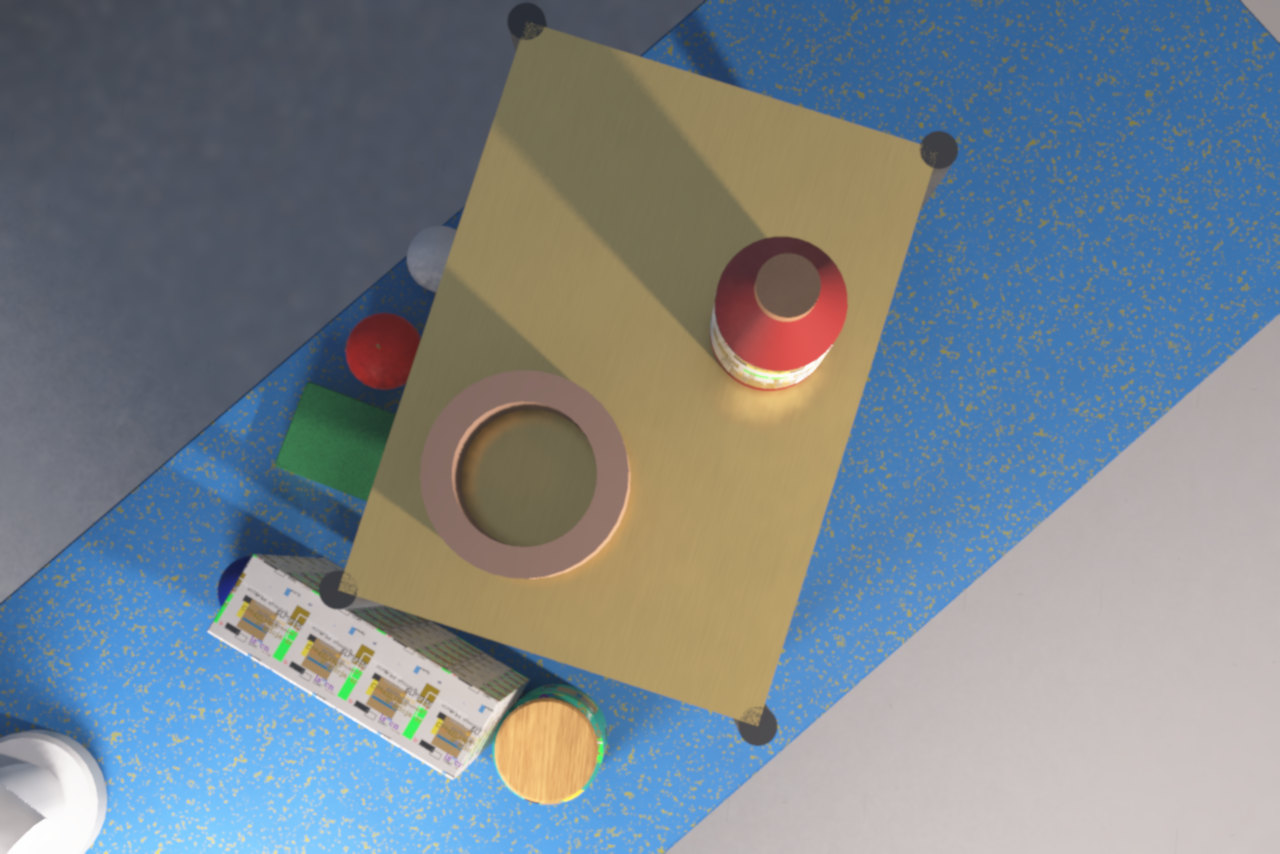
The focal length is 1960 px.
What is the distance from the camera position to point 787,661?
5.209 feet

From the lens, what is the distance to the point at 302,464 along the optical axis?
1578 millimetres

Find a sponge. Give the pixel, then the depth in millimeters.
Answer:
(336, 440), 1579 millimeters

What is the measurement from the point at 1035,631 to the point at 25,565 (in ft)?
4.025

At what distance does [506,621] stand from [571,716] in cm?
39.1

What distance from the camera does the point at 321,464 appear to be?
157.8cm

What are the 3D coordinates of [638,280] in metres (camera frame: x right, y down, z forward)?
(-0.001, -0.081, 1.080)

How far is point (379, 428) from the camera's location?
158.0 centimetres

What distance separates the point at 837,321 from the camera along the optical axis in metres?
0.948

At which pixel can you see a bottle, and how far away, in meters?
[777, 312], 0.902 meters

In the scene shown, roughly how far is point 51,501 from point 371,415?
37.86 inches

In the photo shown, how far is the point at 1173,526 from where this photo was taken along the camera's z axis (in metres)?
2.374

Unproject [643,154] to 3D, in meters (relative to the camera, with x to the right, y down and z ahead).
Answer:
(0.002, -0.151, 1.085)

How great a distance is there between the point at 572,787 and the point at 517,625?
0.404 m

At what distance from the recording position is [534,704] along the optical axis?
4.736 ft

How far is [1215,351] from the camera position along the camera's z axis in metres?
1.602

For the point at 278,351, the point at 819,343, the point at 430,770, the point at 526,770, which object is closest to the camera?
the point at 819,343

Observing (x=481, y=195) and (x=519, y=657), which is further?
(x=519, y=657)

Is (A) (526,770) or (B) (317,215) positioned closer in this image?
(A) (526,770)
